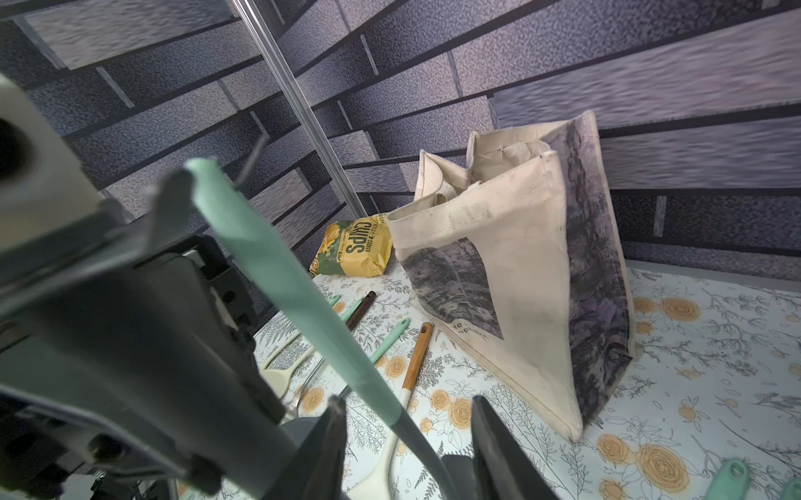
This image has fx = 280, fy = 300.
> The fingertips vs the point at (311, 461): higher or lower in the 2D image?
higher
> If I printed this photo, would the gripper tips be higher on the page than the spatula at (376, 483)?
yes
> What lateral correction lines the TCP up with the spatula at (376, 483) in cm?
4.0 left
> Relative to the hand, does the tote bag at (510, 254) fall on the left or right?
right
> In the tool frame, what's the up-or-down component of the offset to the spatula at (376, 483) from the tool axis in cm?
35.0 down
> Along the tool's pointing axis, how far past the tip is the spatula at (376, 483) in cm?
14.9
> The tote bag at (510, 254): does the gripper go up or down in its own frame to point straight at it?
down
